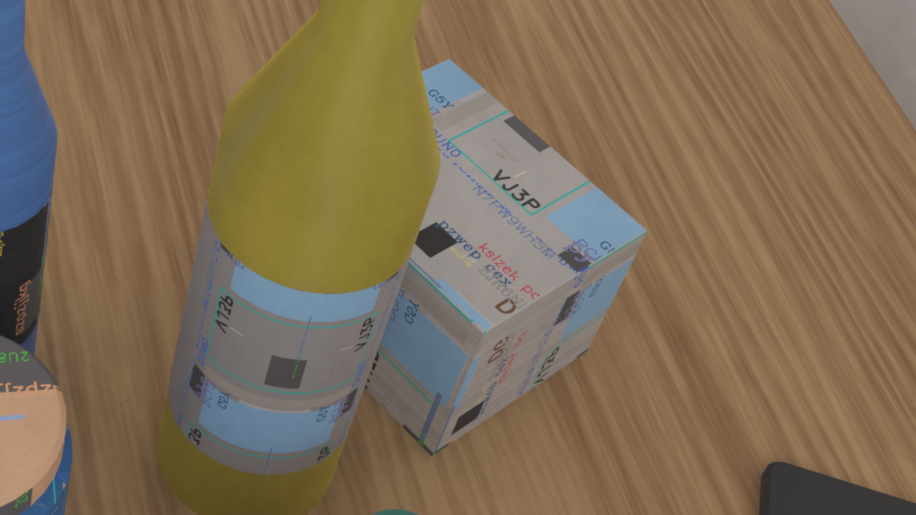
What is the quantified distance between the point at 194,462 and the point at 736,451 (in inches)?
10.41

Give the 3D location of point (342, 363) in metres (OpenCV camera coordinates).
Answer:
(-0.042, 0.039, 0.578)

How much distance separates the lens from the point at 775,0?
101.3cm

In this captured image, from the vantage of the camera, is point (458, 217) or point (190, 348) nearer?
point (190, 348)

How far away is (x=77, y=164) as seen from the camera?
0.759 meters

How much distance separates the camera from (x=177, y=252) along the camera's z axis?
2.420 ft

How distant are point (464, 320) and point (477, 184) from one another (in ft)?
0.256

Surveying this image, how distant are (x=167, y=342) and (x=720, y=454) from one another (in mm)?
262

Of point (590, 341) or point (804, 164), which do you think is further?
point (804, 164)

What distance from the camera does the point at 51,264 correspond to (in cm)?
71.4

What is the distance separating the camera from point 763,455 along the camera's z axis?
2.451ft

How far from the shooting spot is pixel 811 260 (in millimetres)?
851

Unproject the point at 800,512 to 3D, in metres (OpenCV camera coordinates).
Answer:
(0.156, 0.116, 0.719)

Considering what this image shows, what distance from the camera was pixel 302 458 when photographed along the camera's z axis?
0.618m

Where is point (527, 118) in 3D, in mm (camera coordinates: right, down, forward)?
(38, -77, 869)

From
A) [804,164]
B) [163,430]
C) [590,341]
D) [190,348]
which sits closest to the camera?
[190,348]

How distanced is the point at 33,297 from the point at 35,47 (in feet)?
0.757

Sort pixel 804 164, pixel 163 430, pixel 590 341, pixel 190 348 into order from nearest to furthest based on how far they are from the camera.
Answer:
1. pixel 190 348
2. pixel 163 430
3. pixel 590 341
4. pixel 804 164

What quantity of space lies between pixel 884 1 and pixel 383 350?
1.898 feet

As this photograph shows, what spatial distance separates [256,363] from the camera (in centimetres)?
57.0

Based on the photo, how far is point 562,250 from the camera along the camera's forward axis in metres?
0.677

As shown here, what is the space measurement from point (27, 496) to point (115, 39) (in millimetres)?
377
